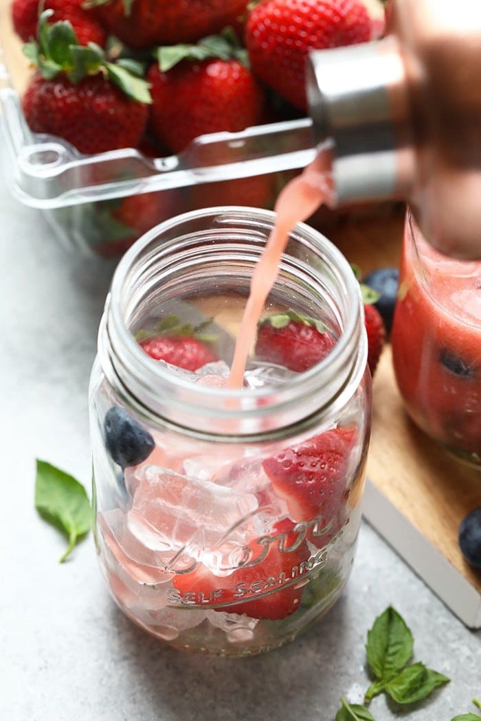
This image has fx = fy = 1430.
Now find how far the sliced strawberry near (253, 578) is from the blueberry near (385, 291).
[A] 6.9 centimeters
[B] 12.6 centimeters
B

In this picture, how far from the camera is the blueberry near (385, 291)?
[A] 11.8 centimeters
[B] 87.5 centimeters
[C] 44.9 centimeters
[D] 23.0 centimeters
C

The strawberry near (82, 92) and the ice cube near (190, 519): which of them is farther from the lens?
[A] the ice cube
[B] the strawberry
B

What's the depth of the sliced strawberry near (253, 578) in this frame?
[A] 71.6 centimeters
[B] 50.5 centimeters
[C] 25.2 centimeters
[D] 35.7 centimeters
D

